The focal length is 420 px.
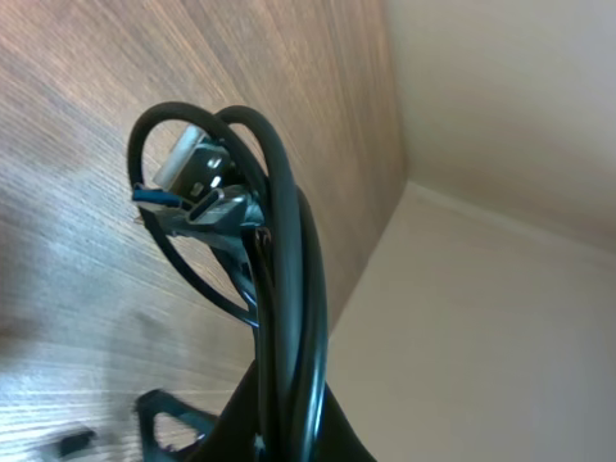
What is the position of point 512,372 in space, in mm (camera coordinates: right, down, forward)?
(379, 263, 786)

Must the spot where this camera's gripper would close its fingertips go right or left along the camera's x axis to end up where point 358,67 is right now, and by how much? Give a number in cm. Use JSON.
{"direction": "right", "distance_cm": 6.7}

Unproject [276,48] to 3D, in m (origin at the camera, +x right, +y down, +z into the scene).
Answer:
(-0.028, -0.159, 0.360)

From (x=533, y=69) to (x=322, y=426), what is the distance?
0.554 meters

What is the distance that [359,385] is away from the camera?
0.845m

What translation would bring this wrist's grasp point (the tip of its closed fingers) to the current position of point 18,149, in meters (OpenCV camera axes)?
(-0.146, -0.077, 0.114)

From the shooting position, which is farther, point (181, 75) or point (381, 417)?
point (381, 417)

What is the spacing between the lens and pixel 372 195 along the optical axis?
75.5 cm

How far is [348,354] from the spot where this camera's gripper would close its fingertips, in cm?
81.2

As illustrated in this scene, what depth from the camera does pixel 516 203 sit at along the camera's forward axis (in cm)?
80.7

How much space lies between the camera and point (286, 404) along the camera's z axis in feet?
0.225

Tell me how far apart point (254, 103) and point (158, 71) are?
0.365ft

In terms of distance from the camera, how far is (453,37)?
20.24 inches

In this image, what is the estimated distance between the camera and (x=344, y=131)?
54.6 cm

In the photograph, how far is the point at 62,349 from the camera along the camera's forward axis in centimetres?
28.3

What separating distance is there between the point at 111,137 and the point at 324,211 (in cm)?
36.5

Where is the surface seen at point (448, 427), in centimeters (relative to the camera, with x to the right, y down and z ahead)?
(26.1, 36.7, 78.4)

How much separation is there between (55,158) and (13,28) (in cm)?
6.8

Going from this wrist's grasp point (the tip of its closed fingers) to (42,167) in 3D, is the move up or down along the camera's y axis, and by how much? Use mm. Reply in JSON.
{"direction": "up", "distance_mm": 69}

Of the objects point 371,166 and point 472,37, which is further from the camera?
point 371,166

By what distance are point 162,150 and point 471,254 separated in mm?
745

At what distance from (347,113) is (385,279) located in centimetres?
46.0

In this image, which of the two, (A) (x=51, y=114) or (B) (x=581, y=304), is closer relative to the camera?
(A) (x=51, y=114)

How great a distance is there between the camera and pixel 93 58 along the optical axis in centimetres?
22.5

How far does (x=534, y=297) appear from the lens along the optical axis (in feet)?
2.682

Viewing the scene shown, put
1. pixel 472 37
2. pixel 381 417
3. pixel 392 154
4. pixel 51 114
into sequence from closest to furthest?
pixel 51 114, pixel 472 37, pixel 392 154, pixel 381 417

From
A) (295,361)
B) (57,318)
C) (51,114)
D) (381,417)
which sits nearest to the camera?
(295,361)
